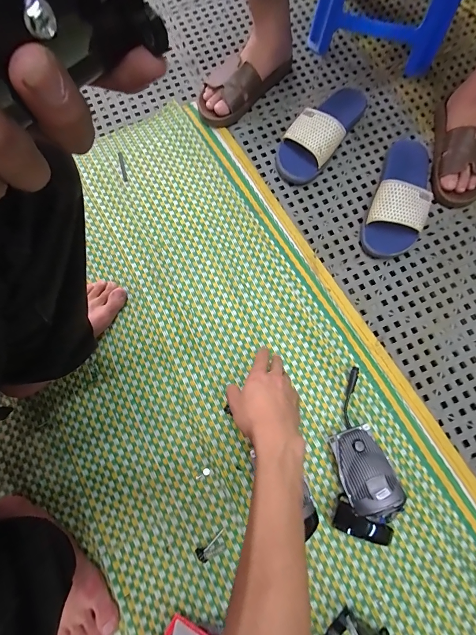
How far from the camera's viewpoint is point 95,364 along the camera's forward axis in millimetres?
534

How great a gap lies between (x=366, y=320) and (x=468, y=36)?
0.769m

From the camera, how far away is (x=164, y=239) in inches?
23.23

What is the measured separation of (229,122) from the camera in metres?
0.652

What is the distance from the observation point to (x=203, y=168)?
2.043 feet

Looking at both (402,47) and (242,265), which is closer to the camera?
(242,265)

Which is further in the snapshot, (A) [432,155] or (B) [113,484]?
(A) [432,155]

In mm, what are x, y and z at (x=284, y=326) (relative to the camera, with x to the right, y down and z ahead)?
(86, 17, 548)

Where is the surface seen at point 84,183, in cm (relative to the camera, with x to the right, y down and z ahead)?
(-32.3, -28.3, 63.0)

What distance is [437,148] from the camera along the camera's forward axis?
620 millimetres

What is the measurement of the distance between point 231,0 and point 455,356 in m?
0.970

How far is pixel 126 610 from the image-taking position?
1.441 ft

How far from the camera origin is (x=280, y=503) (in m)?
0.275

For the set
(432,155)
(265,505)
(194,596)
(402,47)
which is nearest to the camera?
(265,505)

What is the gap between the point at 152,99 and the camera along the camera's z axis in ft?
2.245

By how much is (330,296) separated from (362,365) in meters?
0.135

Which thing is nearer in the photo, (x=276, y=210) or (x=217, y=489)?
(x=217, y=489)

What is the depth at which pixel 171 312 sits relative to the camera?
21.77 inches

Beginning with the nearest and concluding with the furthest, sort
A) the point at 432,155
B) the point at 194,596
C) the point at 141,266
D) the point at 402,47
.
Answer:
the point at 194,596
the point at 141,266
the point at 432,155
the point at 402,47

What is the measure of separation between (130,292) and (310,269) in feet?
1.130

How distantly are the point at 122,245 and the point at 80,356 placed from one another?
241mm

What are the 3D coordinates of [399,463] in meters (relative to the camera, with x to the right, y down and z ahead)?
(0.257, 0.232, 0.474)

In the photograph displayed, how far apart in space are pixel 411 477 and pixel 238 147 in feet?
2.299
